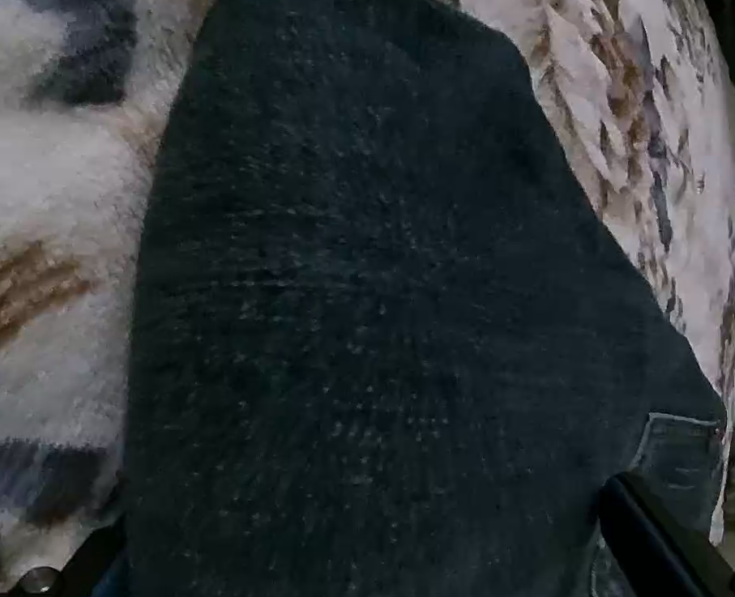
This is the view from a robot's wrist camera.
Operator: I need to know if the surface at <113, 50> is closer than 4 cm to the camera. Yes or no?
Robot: No
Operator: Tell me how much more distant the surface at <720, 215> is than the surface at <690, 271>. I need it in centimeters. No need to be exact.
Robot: 8 cm
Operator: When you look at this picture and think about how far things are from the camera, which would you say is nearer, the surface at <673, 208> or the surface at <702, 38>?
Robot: The surface at <673, 208>
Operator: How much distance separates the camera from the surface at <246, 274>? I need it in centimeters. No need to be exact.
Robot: 8 cm
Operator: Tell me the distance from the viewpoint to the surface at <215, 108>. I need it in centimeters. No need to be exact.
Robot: 8 cm
